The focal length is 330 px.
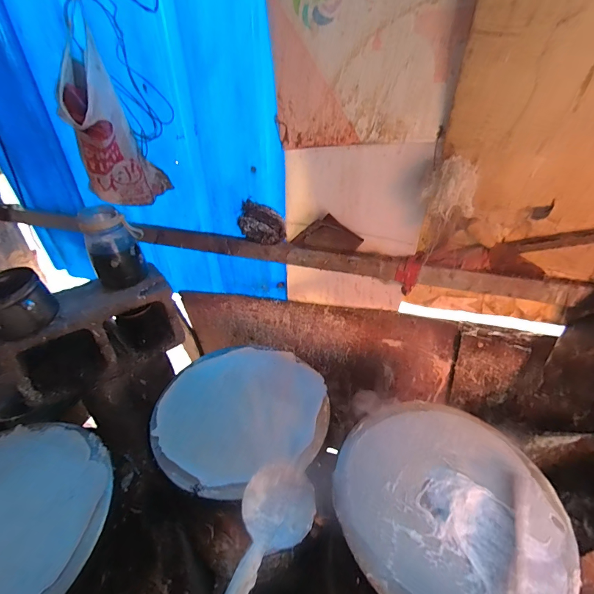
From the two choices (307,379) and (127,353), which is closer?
(307,379)

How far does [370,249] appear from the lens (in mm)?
786

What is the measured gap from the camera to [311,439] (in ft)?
2.133

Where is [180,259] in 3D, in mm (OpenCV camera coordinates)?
(-362, -115, 1029)

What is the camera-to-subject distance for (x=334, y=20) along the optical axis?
21.67 inches

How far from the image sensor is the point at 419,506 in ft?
1.809

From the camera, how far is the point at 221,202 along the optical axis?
862mm

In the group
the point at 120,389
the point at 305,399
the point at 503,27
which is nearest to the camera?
the point at 503,27

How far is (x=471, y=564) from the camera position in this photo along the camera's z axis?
493 millimetres

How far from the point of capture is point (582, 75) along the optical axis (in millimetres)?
476

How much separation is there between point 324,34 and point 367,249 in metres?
0.419

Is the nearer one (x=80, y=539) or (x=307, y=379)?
(x=80, y=539)

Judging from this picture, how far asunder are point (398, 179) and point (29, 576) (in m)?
0.898

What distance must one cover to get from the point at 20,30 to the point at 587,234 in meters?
1.269

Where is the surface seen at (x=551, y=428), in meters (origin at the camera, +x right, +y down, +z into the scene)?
(0.699, 0.361, 0.909)

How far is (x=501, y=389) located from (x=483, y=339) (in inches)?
6.90

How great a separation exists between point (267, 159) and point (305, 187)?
109 mm

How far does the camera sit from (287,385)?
752 millimetres

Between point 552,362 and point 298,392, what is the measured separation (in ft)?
1.881

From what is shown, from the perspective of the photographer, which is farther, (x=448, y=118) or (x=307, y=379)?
(x=307, y=379)

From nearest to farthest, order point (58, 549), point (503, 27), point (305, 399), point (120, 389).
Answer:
point (503, 27), point (58, 549), point (305, 399), point (120, 389)

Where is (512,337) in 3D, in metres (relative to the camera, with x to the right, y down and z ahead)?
(0.522, 0.097, 0.804)

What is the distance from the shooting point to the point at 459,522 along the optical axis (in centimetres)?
53.2
